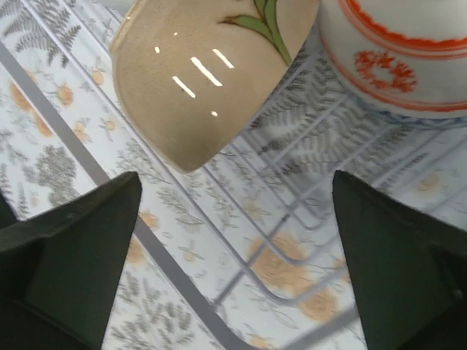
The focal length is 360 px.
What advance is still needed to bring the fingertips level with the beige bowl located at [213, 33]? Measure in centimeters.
3.9 centimeters or so.
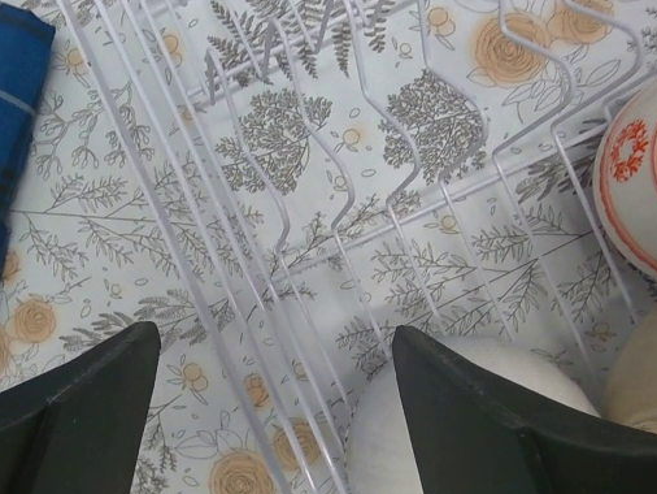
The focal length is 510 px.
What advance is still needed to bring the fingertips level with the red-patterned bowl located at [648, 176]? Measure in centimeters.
8.5 centimeters or so.
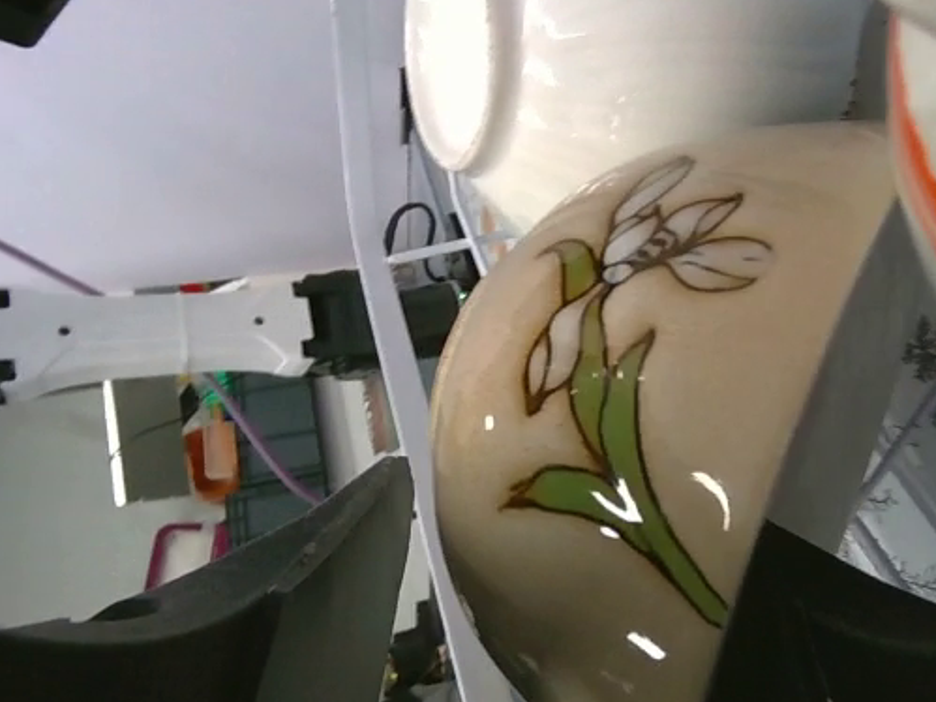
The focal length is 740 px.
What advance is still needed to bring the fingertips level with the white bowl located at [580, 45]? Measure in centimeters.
5.6 centimeters or so.
